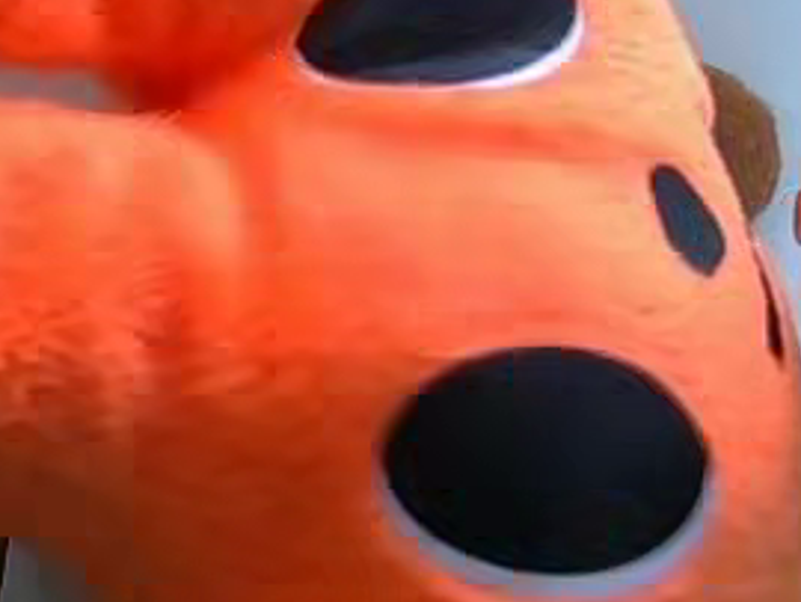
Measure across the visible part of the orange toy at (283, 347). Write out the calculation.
Real size ≈ 5.5 cm
Edge pixels: (40, 545), (680, 26)
Size in the image = √((680 - 40)² + (545 - 26)²) = 824 px
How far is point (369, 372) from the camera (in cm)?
6.4
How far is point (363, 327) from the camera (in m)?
0.064
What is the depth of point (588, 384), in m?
0.065
